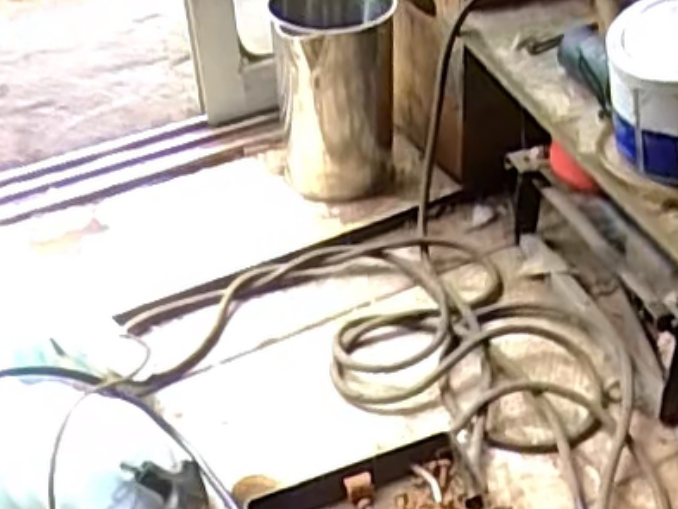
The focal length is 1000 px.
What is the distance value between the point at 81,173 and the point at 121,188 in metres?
0.088

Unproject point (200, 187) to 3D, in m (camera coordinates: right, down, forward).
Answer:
(-0.151, -0.073, 1.115)

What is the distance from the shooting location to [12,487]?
0.740m

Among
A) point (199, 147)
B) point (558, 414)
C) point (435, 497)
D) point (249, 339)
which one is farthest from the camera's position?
point (199, 147)

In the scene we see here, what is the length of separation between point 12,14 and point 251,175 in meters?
0.455

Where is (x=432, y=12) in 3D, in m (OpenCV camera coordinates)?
(0.100, -0.256, 1.071)

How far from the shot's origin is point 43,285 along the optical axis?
108.4 centimetres

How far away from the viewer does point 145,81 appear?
4.121 feet

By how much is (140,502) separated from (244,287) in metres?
0.286

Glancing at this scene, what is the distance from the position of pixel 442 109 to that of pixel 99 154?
1.355 ft

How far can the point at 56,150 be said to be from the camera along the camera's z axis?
1.175 m

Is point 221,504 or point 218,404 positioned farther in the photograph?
point 218,404

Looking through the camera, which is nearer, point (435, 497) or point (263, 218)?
point (435, 497)

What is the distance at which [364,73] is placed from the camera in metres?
1.120

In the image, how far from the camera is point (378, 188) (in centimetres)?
113.2

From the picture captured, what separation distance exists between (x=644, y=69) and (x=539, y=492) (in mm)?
347

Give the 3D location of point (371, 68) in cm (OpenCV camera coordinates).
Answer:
(3.7, -20.6, 111.8)

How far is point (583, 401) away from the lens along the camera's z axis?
87.2cm

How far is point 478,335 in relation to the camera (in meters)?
0.923

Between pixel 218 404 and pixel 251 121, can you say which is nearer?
pixel 218 404

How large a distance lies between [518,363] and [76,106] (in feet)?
2.088

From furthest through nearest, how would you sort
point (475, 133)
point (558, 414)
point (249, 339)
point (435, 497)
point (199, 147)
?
point (199, 147)
point (475, 133)
point (249, 339)
point (558, 414)
point (435, 497)

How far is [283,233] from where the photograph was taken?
3.423ft
